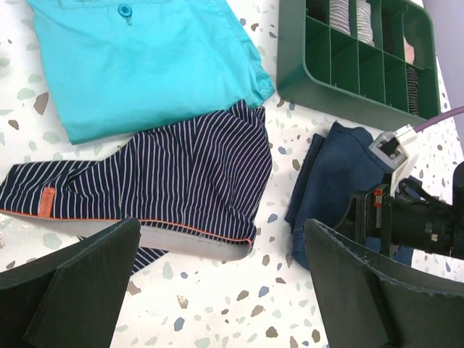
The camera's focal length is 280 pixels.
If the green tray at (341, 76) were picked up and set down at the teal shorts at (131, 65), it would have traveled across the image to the left.
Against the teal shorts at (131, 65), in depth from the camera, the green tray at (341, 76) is farther.
